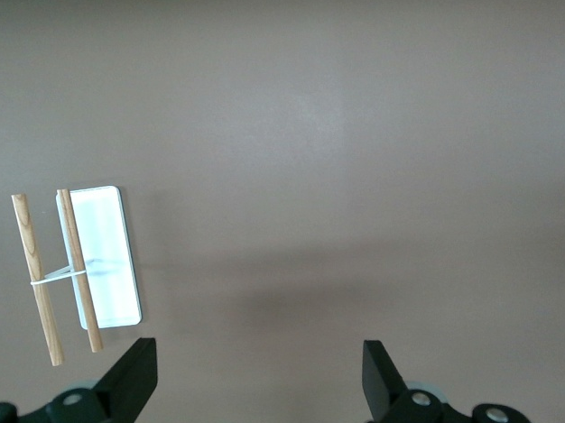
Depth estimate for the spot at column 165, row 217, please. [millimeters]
The spot at column 165, row 217 sits about 583mm away.
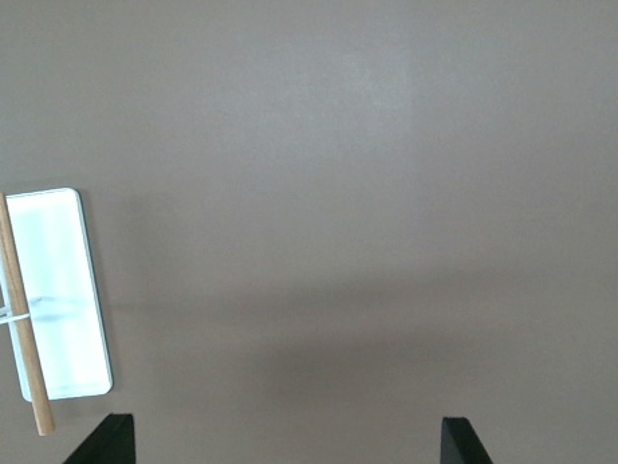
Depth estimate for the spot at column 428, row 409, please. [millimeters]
The spot at column 428, row 409 sits about 589mm away.
